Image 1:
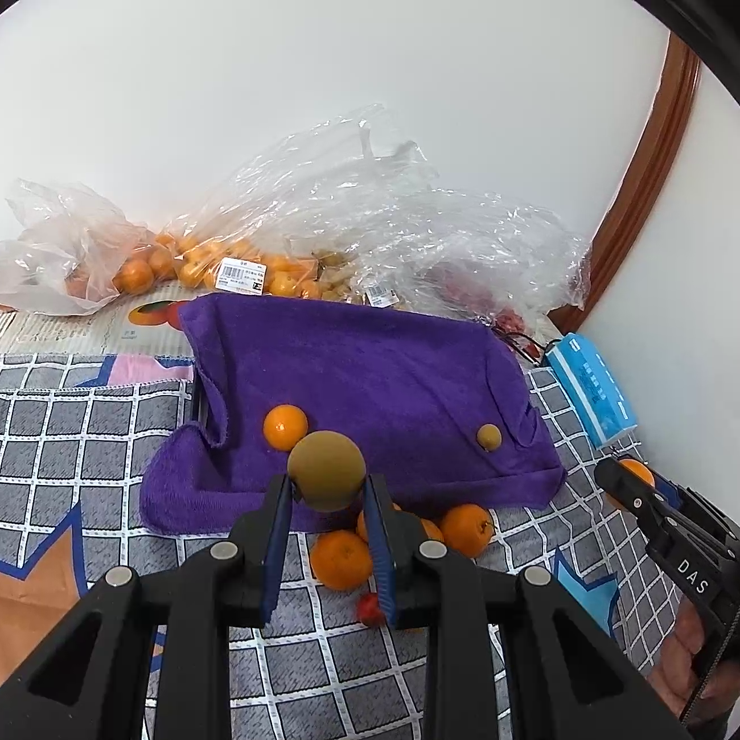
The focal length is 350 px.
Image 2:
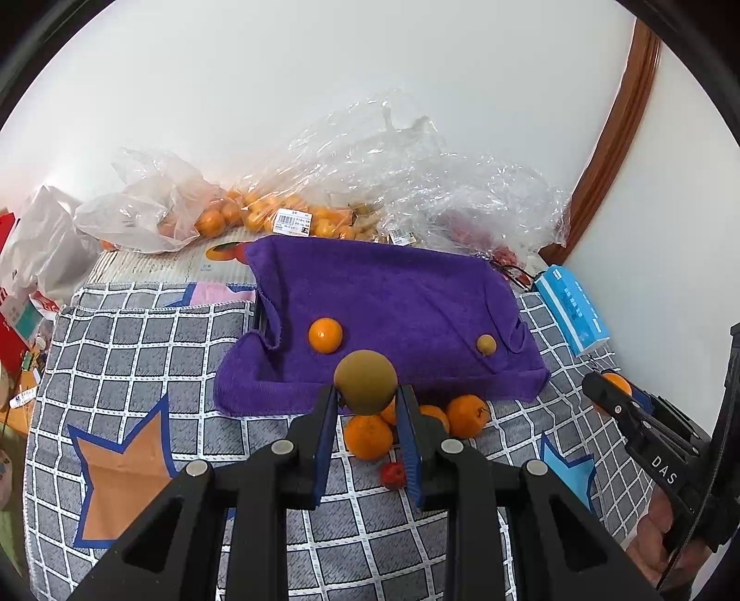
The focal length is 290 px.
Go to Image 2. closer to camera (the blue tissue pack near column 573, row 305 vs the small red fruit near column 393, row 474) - the small red fruit
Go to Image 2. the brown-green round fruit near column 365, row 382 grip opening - 0.027 metres
